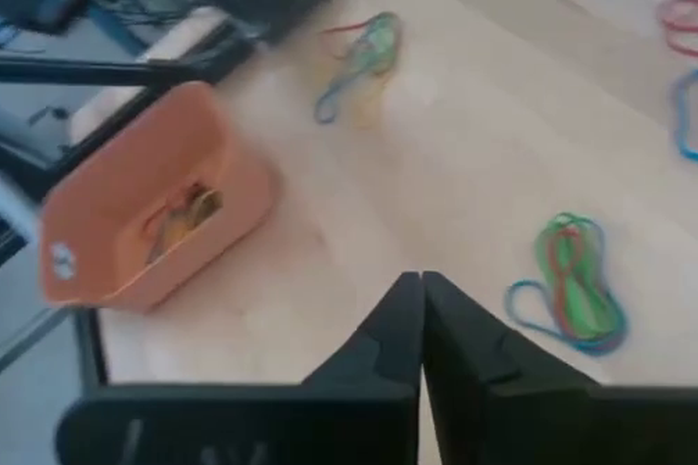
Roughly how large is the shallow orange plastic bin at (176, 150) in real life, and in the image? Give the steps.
Actual span ≈ 20.6 cm
Edge pixels: (44, 290), (238, 139)
Span in pixels = √((238 - 44)² + (290 - 139)²) = 246 px
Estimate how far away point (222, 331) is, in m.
0.375
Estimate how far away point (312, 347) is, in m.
0.334
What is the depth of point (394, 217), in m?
0.355
